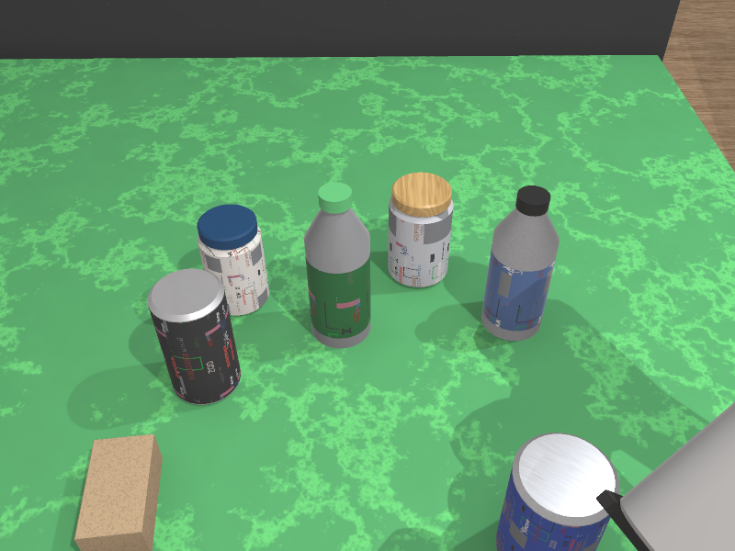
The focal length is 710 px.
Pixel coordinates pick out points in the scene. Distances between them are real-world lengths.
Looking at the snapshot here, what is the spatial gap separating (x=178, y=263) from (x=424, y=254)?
0.290 meters

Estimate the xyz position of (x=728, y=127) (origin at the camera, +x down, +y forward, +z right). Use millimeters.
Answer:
(-503, 2419, 1223)

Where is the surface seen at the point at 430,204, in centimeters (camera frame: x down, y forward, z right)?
(-7.2, 72.0, 6.3)

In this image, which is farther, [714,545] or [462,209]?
[462,209]

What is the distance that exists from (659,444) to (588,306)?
0.177 meters

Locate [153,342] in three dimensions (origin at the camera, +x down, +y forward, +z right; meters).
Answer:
(0.069, 0.740, -0.222)

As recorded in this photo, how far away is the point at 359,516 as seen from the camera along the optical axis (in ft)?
1.952

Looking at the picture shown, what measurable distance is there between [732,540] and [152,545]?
1.523 ft

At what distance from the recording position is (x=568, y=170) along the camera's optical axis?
3.159 feet

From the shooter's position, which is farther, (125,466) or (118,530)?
(125,466)

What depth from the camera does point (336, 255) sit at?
0.648m

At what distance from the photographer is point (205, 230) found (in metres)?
0.702

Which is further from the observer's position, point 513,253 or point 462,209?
point 462,209

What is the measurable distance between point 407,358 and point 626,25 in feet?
2.551

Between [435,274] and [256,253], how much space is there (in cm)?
19.6

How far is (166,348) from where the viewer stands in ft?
2.068

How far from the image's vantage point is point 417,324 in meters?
0.756

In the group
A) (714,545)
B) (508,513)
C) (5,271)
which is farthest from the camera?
(5,271)

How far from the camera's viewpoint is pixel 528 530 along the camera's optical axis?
1.643ft

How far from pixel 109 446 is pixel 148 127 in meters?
0.588

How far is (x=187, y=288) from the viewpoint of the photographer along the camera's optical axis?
2.040 ft

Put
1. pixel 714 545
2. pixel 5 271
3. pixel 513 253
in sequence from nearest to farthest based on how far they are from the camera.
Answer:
pixel 714 545 → pixel 513 253 → pixel 5 271

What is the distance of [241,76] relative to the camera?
1166 millimetres
